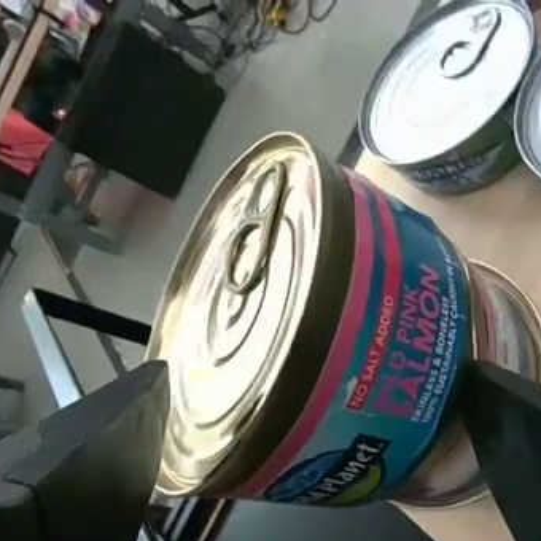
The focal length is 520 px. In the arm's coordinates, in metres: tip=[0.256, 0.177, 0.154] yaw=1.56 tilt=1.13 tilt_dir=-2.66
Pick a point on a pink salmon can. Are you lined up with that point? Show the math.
Pink salmon can: pixel (395, 319)
Spot straight below the gripper: (317, 381)
Offset right in the image ≈ 0.021 m
Offset up in the image ≈ 0.006 m
Image right, in the arm's axes = (cos(yaw), sin(yaw)) = (cos(1.56), sin(1.56)) = (0.011, 1.000)
Image up, in the arm's axes = (-sin(yaw), cos(yaw)) = (-1.000, 0.011)
Move = offset right · image right + offset up · image up = 0.021 · (0.011, 1.000) + 0.006 · (-1.000, 0.011) = (-0.006, 0.021) m
Target = tip + move = (0.256, 0.177) + (-0.006, 0.021) = (0.250, 0.198) m
Length of the move = √((-0.006)² + 0.021²) = 0.022 m
Lined up (within 0.02 m)? 0.022 ≥ 0.02, so no
